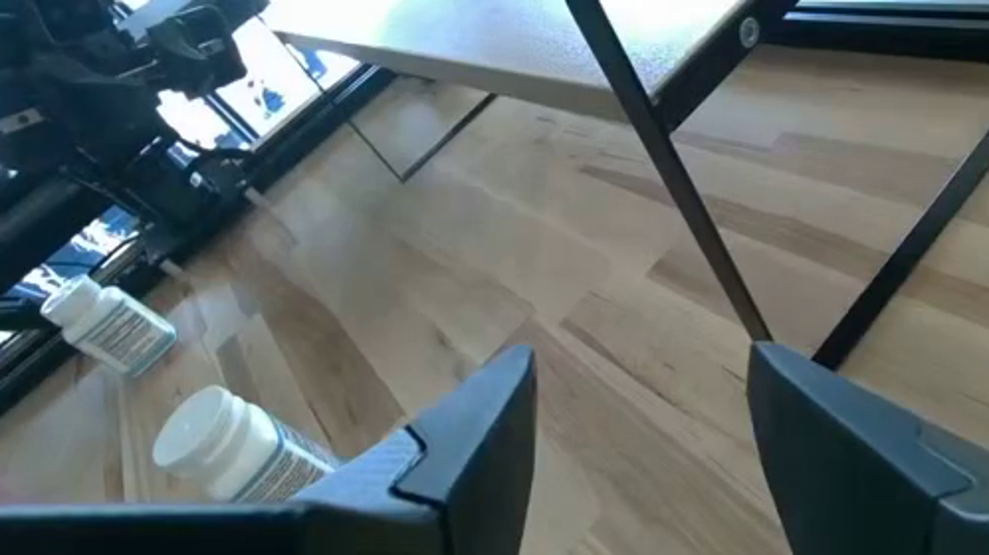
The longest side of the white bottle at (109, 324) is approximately 92 mm.
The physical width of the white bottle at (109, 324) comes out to 51 mm.
